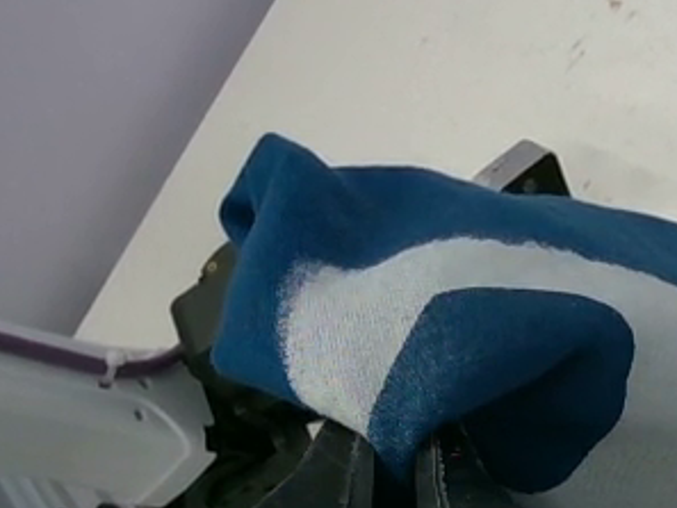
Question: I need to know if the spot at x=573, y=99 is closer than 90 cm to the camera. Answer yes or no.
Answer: Yes.

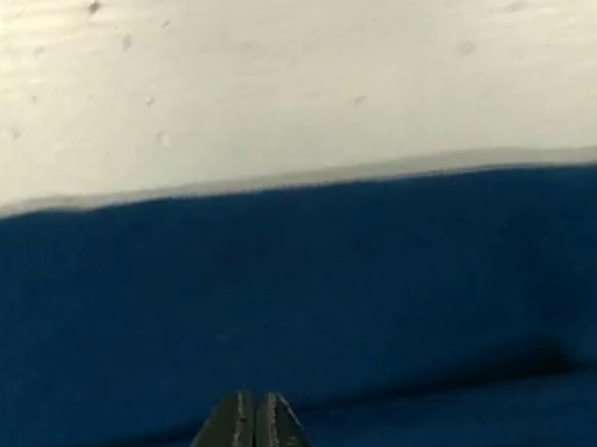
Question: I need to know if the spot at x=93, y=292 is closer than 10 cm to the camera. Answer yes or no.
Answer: No.

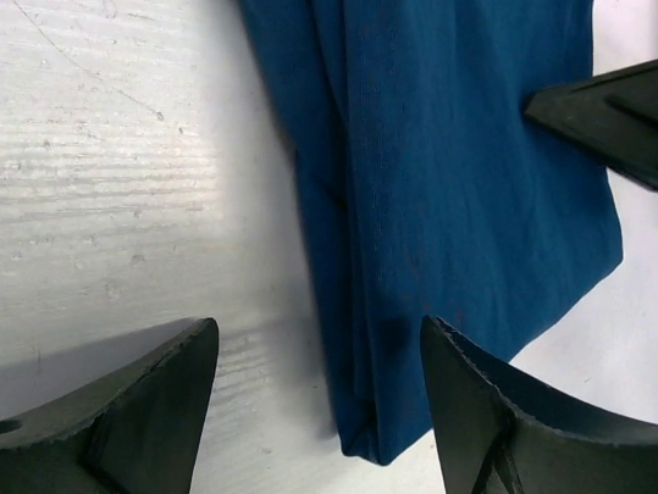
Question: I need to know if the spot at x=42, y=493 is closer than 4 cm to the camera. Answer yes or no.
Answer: No.

